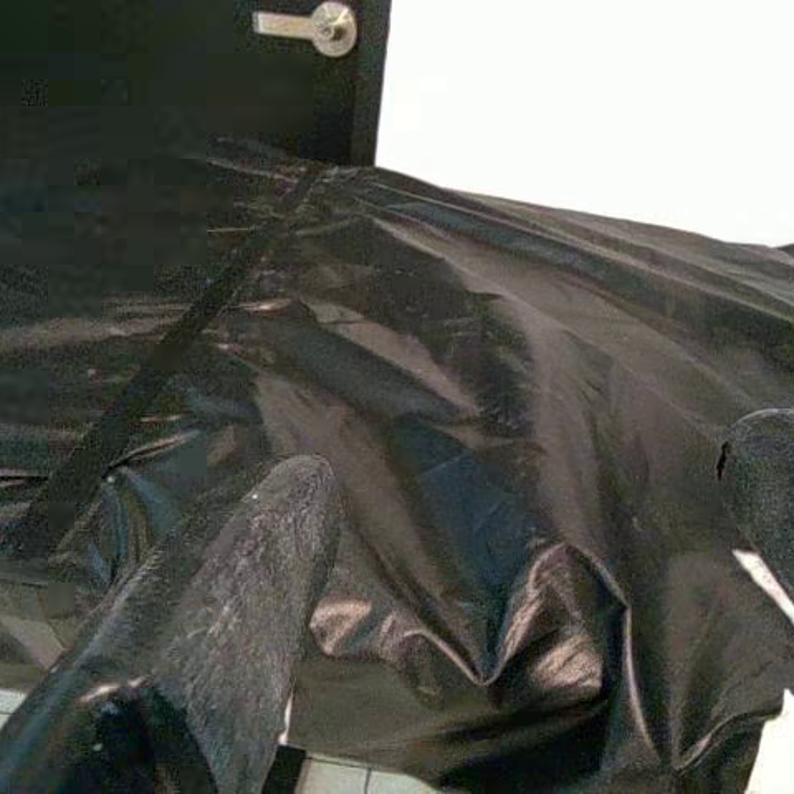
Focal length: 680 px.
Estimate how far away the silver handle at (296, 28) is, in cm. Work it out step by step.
Physical span ≈ 12.4 cm
Edge pixels: (253, 28), (356, 28)
Span in the image = 356 - 253 = 103 px
Depth = focal length * physical span / span in the image = 680 * 12.4 / 103 = 81.9 cm
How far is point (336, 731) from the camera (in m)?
0.202
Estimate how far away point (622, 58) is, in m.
0.770
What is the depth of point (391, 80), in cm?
78.3
